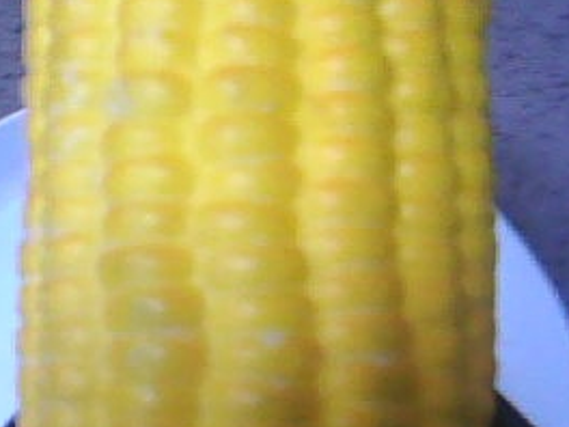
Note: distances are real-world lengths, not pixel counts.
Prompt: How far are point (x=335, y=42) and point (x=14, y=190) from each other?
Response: approx 0.205 m

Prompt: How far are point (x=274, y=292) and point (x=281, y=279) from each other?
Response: approx 0.001 m

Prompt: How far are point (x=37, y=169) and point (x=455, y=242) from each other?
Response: approx 0.036 m

